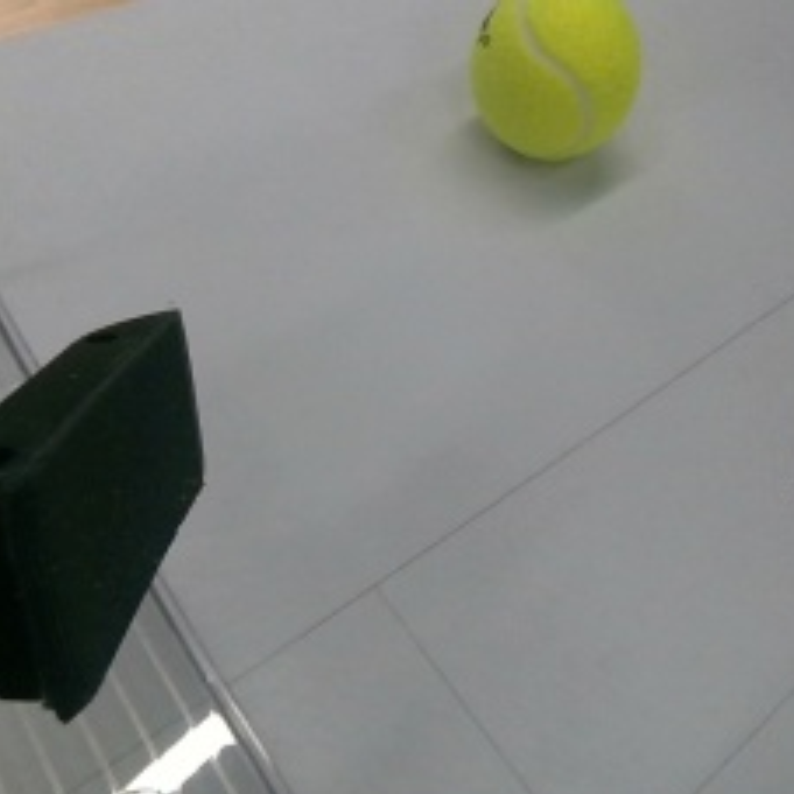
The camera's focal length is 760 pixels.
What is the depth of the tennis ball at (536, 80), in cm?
28.1
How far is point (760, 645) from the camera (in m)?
0.213
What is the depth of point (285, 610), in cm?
20.3
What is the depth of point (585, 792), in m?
0.187
